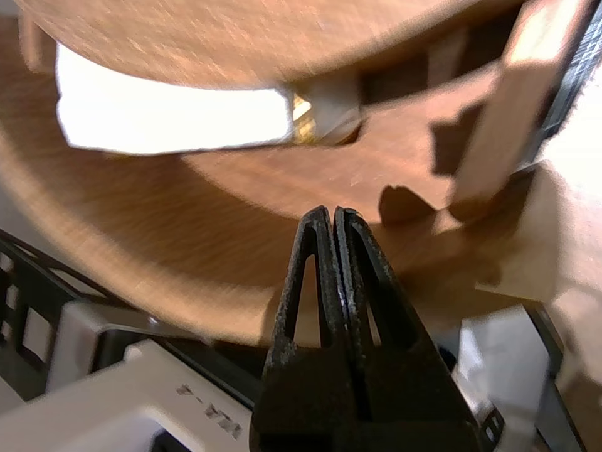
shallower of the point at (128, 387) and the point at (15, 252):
the point at (128, 387)
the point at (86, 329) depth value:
34.7 cm
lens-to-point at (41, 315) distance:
40.0 cm
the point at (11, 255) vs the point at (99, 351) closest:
the point at (99, 351)
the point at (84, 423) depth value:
25.4 cm
